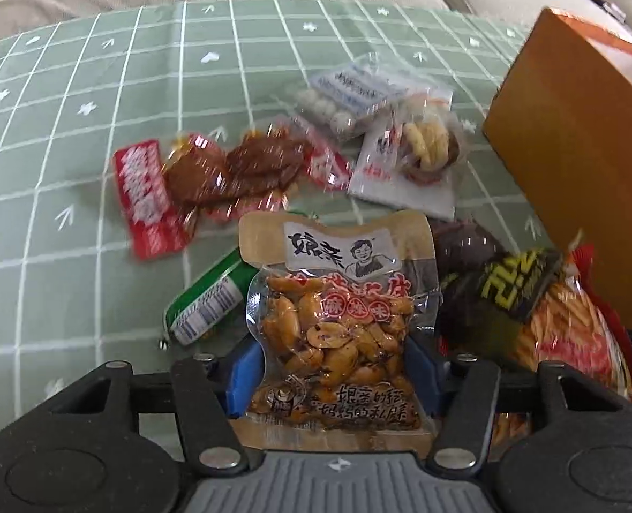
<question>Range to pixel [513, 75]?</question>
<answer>Approx. 9.2 inches.</answer>
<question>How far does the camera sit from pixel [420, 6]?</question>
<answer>Approx. 16.0 inches.</answer>
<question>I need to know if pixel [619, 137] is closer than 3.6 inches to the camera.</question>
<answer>No.</answer>
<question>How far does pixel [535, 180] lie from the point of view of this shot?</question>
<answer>Approx. 9.4 inches.</answer>
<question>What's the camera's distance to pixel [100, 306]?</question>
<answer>Approx. 6.7 inches.</answer>
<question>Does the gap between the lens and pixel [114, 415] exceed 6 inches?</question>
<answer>No.</answer>
